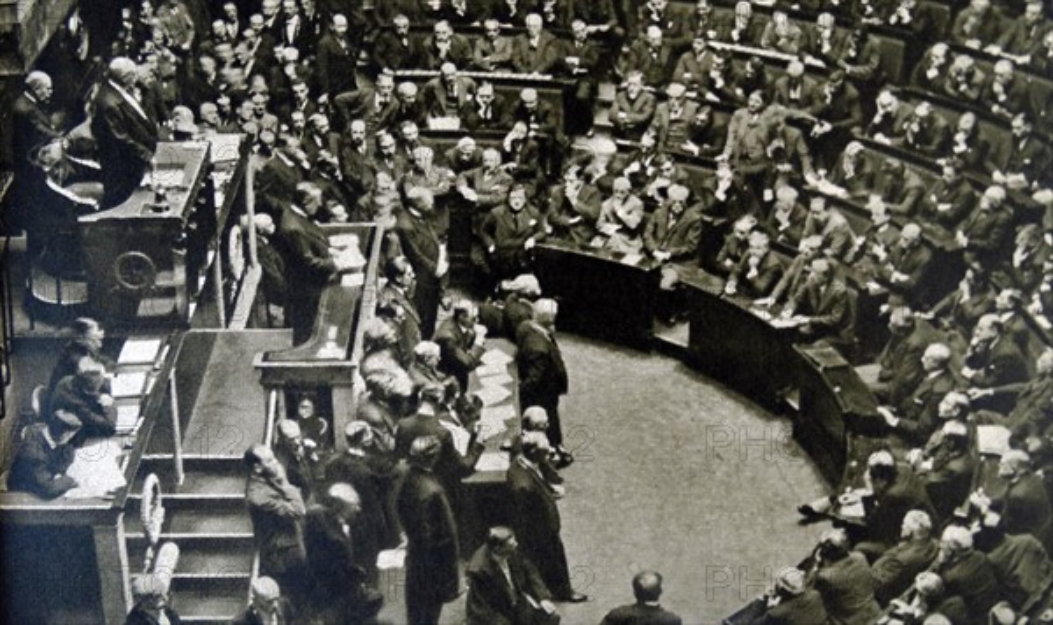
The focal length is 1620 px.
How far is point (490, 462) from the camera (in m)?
13.348
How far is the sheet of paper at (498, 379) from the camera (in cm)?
1501.6
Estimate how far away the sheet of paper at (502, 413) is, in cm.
1437.5
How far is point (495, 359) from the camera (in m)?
15.414
